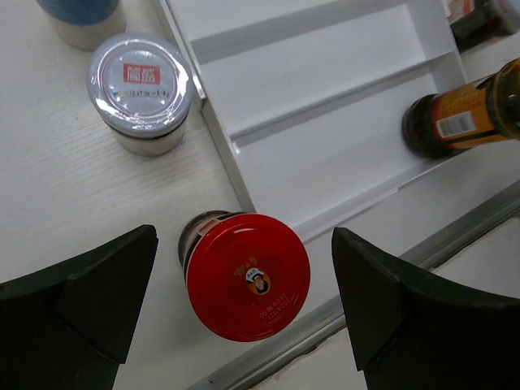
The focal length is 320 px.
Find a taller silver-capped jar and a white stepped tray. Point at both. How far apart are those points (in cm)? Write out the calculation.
Taller silver-capped jar: pixel (140, 84), depth ~ 18.7 cm
White stepped tray: pixel (309, 83), depth ~ 31.4 cm
Offset across the image ~ 13.1 cm
Depth offset = 31.4 - 18.7 = 12.7 cm
Straight-line distance = sqrt(offset across the image**2 + depth offset**2) = sqrt(13.1**2 + 12.7**2) = 18.2 cm
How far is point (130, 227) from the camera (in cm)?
27.3
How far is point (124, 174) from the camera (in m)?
0.273
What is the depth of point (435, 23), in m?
0.333
